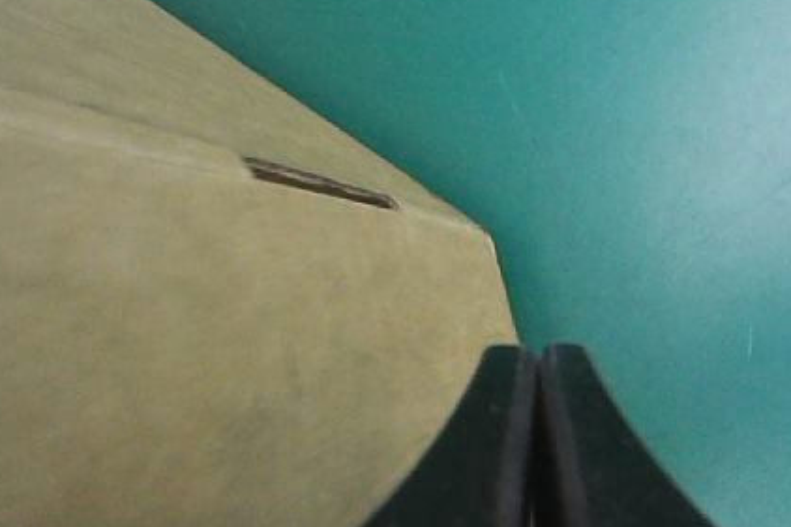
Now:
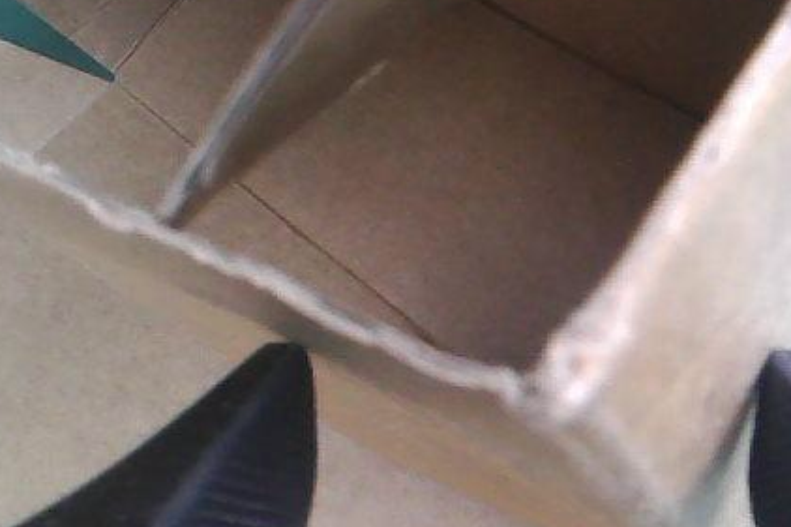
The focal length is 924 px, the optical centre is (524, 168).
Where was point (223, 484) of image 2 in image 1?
on the gripper
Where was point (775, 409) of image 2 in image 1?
on the gripper
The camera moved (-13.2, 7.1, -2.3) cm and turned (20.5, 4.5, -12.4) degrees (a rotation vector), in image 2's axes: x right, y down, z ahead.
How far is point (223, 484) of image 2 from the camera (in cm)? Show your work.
Same point in image 1: it moves with the camera, so can't triangulate
Depth by eye ≈ 8.9 cm
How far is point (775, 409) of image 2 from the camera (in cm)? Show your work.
Same point in image 1: it moves with the camera, so can't triangulate
Depth by eye ≈ 11.0 cm
